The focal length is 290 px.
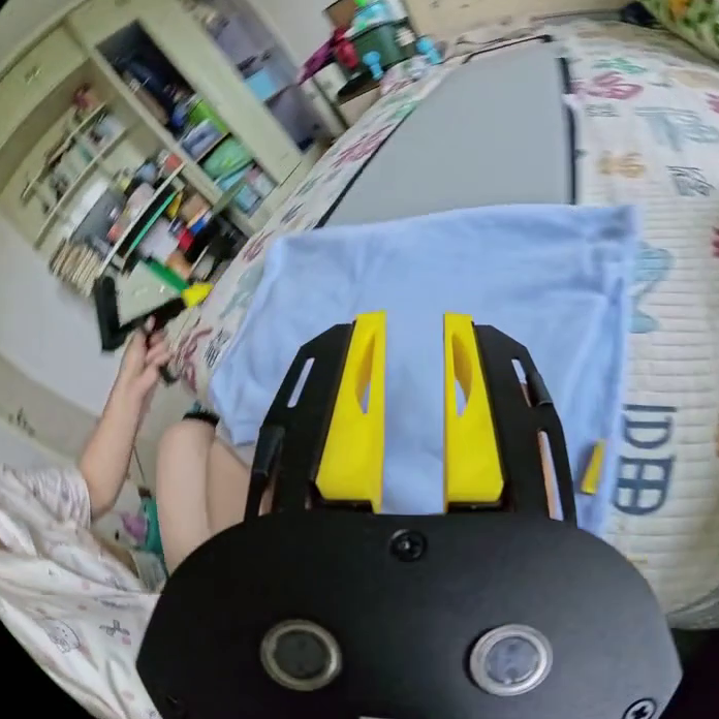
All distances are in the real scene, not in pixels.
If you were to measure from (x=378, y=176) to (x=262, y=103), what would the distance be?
3.558 metres

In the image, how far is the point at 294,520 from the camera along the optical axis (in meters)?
0.056

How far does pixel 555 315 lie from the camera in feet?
0.993

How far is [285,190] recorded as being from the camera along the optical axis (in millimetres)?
3380

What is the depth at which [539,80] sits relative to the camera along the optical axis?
564 millimetres

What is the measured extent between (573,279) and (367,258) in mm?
372

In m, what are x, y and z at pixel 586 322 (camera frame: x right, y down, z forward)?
(0.269, -0.038, 0.277)

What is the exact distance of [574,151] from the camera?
0.396 meters

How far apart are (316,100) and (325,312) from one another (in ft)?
10.873

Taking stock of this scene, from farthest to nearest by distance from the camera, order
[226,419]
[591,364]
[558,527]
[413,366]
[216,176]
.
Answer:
[216,176], [226,419], [413,366], [591,364], [558,527]

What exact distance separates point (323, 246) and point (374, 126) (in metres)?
1.064

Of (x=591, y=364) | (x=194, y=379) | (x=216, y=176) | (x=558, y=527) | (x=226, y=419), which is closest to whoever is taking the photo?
(x=558, y=527)

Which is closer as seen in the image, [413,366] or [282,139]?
[413,366]

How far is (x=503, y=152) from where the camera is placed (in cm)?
48.2

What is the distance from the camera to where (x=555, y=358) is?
0.937 feet

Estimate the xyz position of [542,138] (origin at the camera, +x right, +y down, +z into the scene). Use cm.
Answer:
(38.8, -48.4, 43.6)

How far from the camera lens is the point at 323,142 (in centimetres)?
349.3

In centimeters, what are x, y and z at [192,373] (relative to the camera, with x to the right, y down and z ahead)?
(-59.3, 6.0, 96.5)

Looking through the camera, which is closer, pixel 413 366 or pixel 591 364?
pixel 591 364

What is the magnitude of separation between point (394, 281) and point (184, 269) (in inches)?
147.55

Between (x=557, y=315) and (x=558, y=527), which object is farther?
(x=557, y=315)

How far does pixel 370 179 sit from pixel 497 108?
0.461m

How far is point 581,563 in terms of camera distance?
1.48 inches
